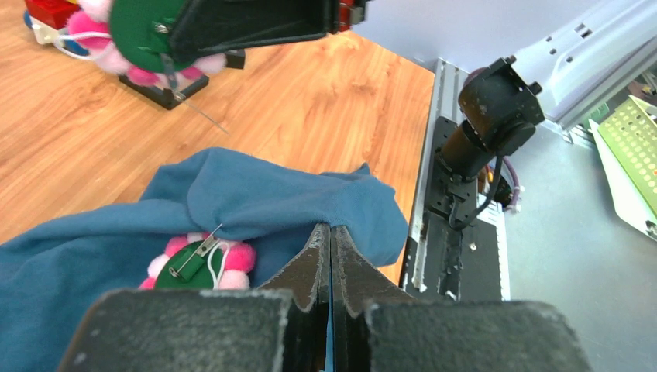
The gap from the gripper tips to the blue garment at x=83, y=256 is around 17 cm.
